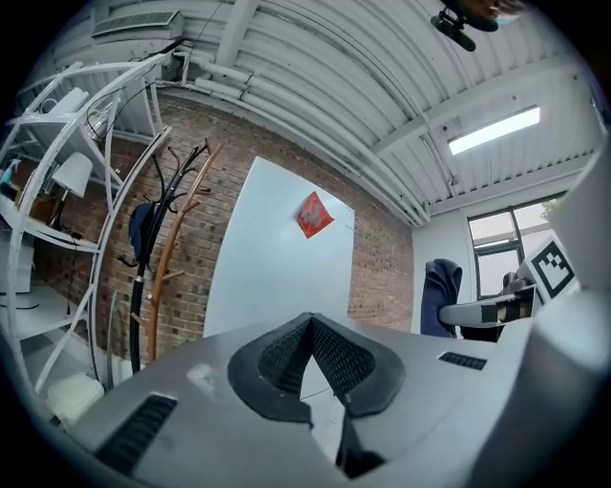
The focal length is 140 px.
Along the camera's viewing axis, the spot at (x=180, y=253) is 72.0 centimeters out.
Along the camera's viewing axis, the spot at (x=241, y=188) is 100.0 centimeters out.
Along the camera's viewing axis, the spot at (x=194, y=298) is 71.4 centimeters out.
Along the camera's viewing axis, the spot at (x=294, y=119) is 107.2 centimeters out.
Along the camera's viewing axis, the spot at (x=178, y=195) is 56.7 centimeters out.
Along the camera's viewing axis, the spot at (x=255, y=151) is 111.0 centimeters out.
